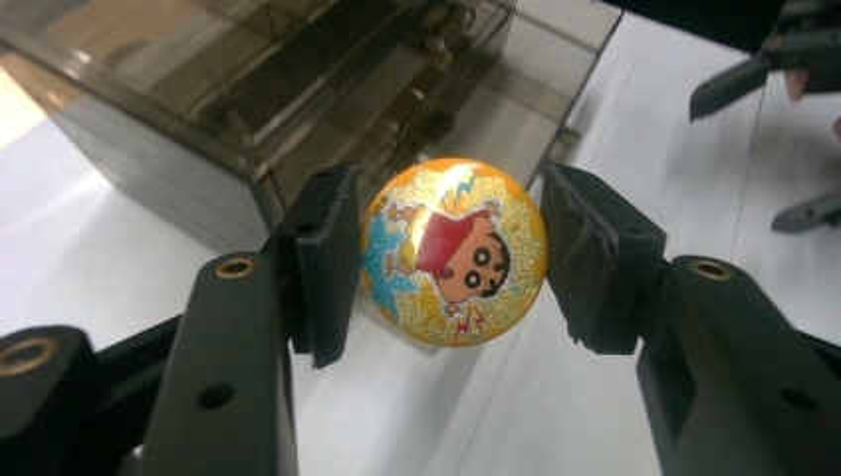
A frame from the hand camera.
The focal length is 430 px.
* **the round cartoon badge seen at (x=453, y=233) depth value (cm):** 9
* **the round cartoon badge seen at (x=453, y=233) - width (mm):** 40
